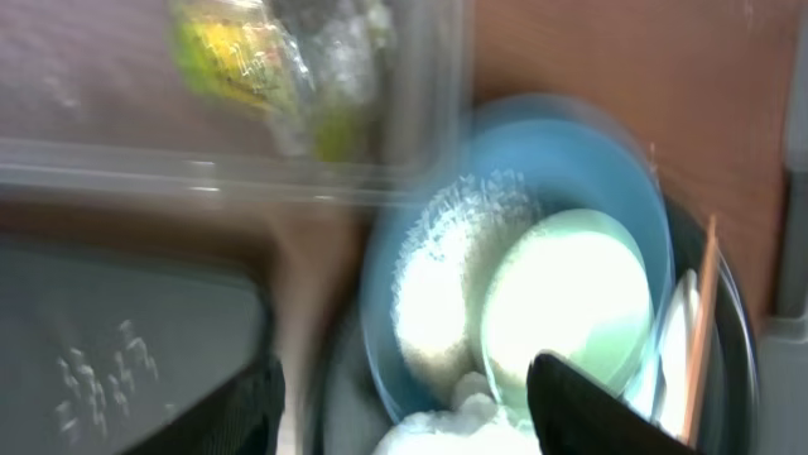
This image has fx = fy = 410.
Give the sideways, vertical and forward/back distances from the fingertips to the light blue bowl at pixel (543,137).
A) right: 0.087 metres, up: 0.010 metres, forward: 0.191 metres
B) left: 0.087 metres, up: 0.010 metres, forward: 0.191 metres
A
